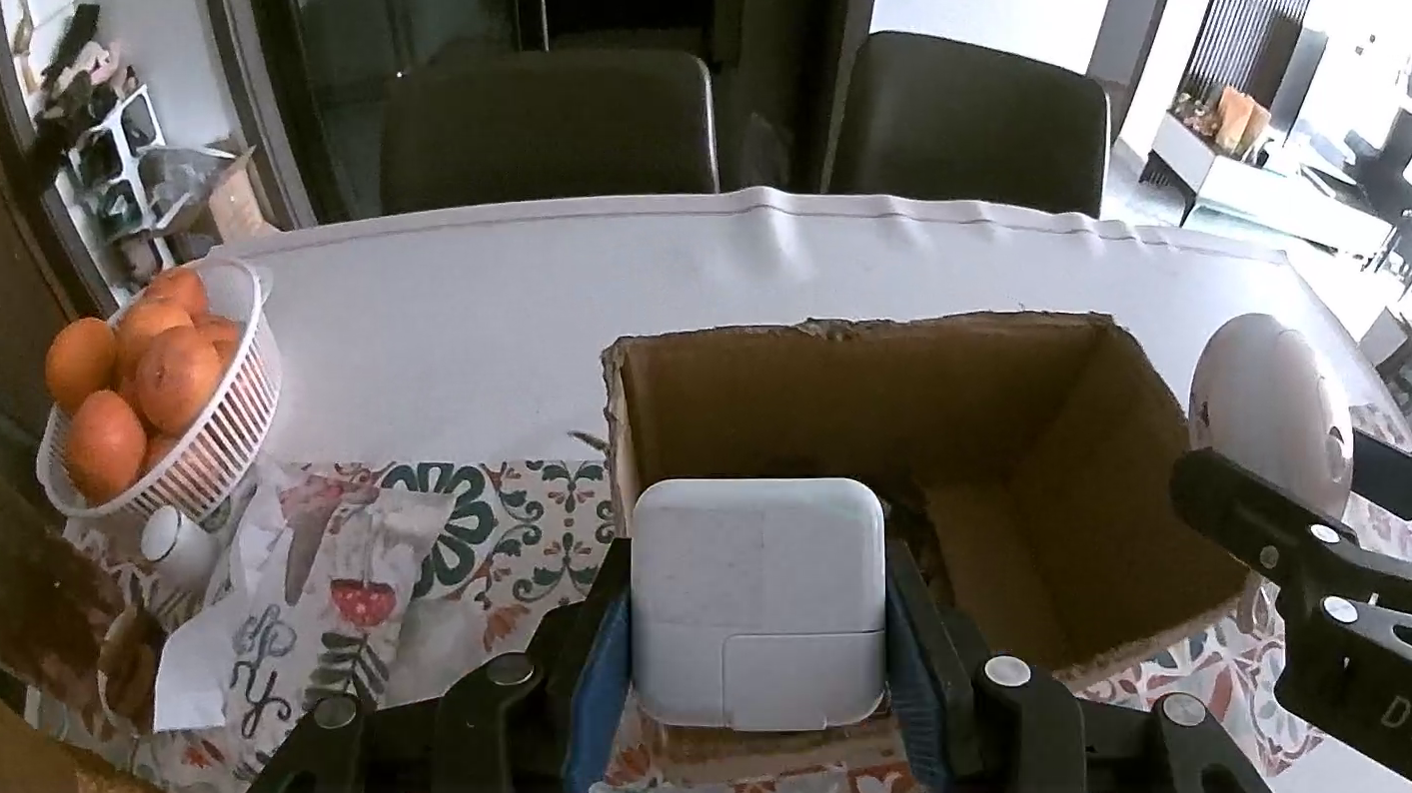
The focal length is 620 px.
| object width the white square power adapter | 42 millimeters |
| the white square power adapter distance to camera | 96 millimeters |
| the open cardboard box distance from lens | 307 millimeters |
